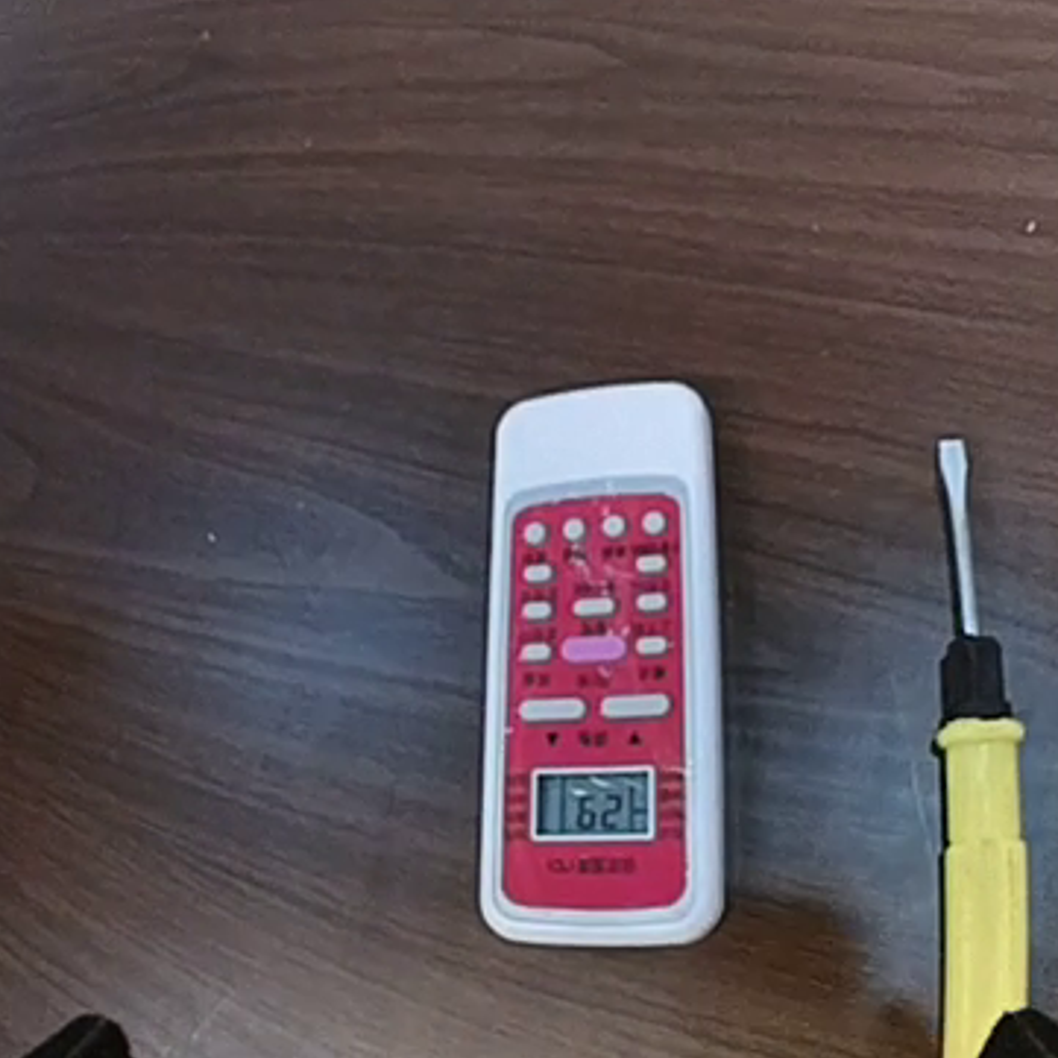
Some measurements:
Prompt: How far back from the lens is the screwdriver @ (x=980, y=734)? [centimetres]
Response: 19.1

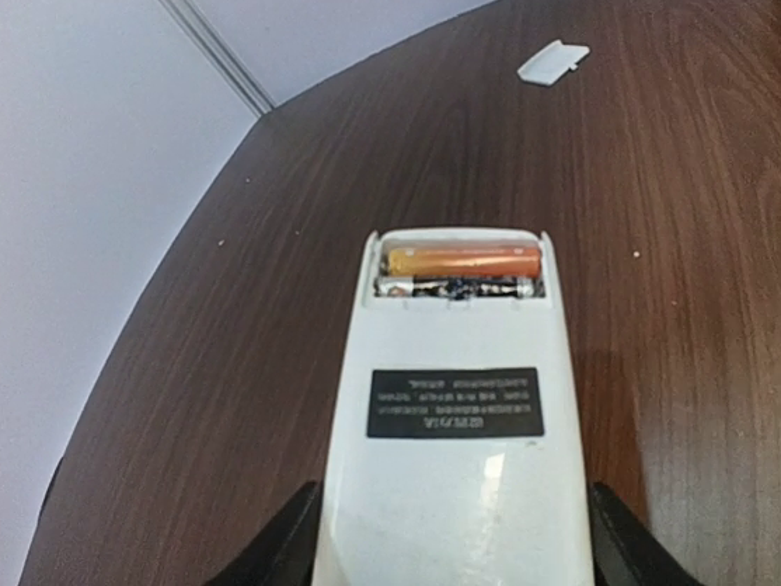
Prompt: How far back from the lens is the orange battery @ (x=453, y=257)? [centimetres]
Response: 13.2

